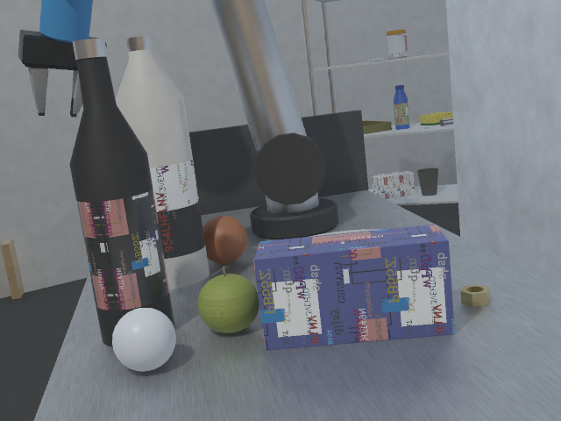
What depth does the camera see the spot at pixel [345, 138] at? 1315 mm
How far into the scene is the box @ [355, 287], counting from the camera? 592 mm
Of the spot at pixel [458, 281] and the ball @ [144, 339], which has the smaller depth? the ball @ [144, 339]
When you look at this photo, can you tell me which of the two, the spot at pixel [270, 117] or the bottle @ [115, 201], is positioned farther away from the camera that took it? the spot at pixel [270, 117]
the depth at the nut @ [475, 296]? 652 mm
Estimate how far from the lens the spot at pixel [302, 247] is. 610 mm
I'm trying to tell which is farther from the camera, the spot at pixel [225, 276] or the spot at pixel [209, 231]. the spot at pixel [209, 231]
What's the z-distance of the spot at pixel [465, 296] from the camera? 659 mm
